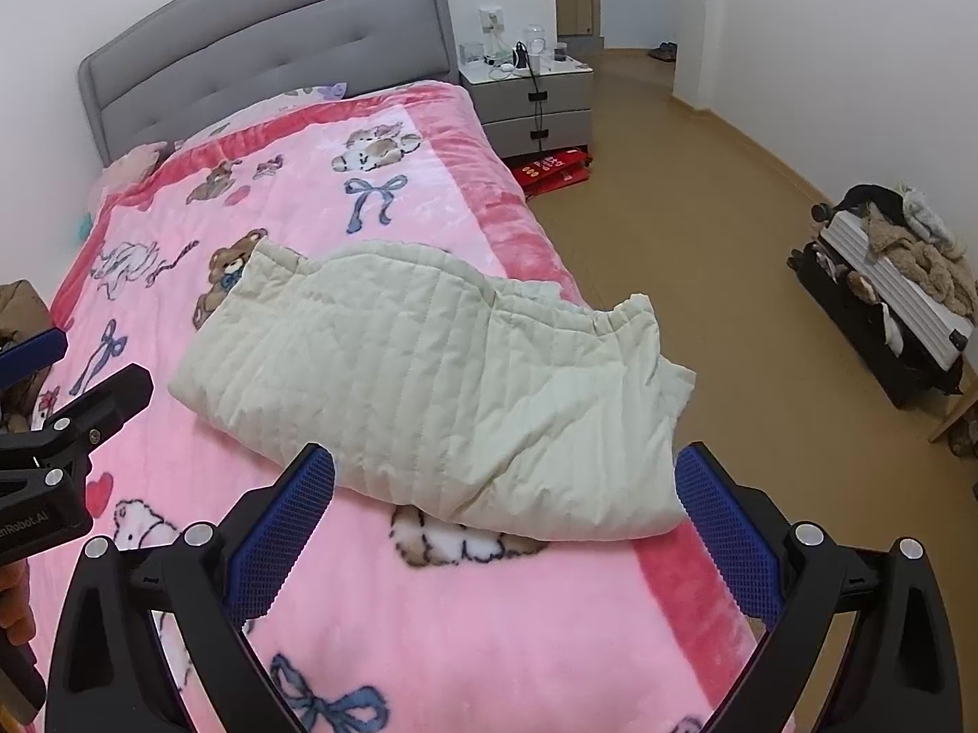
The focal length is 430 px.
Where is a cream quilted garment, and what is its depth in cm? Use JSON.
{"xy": [437, 378], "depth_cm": 34.5}
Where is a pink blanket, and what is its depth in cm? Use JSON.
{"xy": [437, 620], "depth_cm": 30.5}
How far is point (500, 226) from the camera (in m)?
0.66
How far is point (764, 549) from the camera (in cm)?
6.5
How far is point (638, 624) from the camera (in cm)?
28.7
